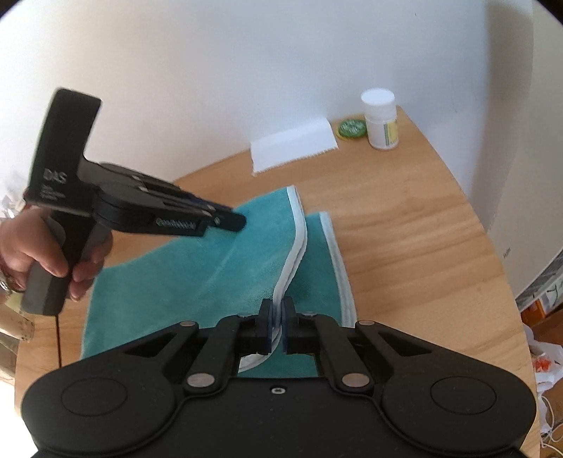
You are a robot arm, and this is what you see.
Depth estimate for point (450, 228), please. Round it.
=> Approximately 22 cm
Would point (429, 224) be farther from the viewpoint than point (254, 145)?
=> No
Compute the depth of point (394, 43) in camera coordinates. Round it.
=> Approximately 25 cm
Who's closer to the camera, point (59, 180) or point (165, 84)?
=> Point (59, 180)
